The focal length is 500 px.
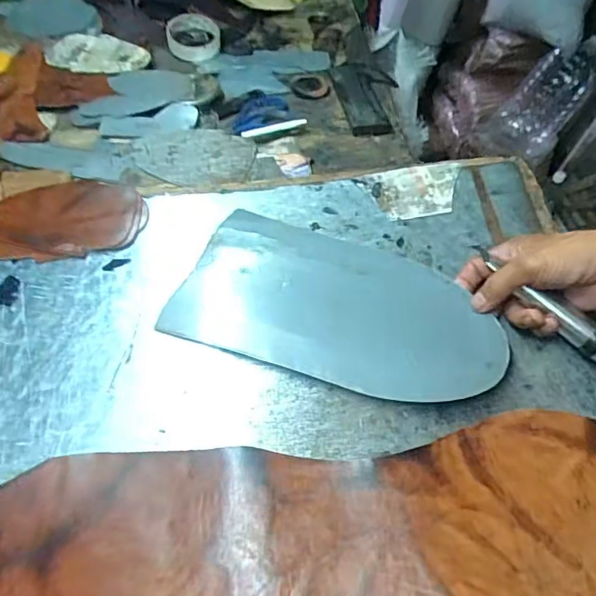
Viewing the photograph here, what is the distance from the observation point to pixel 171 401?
431 mm

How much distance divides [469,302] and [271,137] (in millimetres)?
355

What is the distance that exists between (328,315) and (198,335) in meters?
0.123

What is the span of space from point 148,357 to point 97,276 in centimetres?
11.7

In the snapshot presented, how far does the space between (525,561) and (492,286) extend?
0.211 meters

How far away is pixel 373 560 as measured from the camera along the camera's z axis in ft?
1.161

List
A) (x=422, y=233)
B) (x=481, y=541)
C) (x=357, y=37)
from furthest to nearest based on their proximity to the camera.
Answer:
(x=357, y=37)
(x=422, y=233)
(x=481, y=541)

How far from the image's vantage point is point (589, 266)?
392mm

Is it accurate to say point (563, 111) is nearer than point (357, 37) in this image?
No

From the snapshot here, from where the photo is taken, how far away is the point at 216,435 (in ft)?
1.340

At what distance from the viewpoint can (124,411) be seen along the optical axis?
0.427 m

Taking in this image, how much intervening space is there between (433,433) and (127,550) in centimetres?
24.7

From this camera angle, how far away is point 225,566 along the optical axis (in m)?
0.353

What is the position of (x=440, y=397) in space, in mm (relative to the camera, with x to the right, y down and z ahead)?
(115, 80, 408)

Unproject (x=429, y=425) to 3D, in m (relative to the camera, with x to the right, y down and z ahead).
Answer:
(0.108, 0.105, 0.415)

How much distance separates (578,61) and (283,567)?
70.87 inches

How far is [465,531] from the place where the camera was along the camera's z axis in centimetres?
36.1

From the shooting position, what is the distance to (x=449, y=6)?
84.03 inches

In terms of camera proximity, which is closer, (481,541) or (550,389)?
(481,541)

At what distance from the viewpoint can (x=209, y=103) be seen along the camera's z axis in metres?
0.700

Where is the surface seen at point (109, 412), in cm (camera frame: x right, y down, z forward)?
(-16.0, 9.7, 42.7)

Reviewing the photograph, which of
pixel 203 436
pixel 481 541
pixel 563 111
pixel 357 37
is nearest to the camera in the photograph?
pixel 481 541

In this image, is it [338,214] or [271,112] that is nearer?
[338,214]
